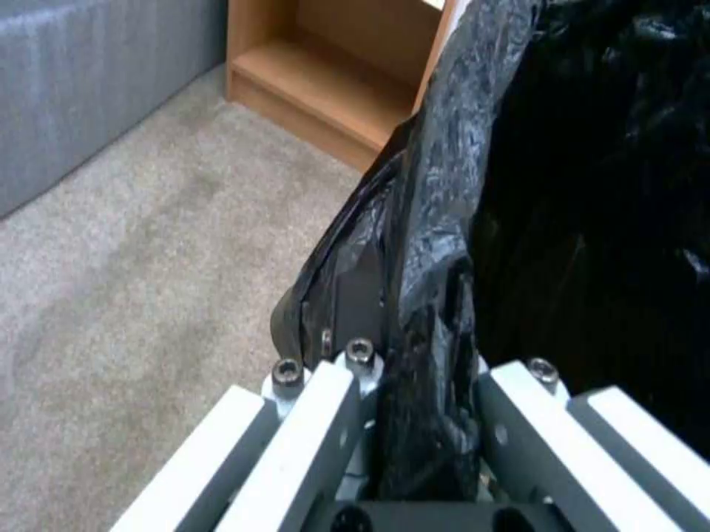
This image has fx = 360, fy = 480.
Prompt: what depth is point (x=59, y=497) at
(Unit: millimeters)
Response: Around 324 mm

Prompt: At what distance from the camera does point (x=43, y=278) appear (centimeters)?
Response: Around 43.0 cm

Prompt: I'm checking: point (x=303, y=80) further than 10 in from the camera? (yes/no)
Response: Yes

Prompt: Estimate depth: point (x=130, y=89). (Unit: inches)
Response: Around 22.7 in

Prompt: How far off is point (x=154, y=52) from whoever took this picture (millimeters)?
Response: Around 601 mm

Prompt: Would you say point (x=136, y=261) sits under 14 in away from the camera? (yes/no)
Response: No

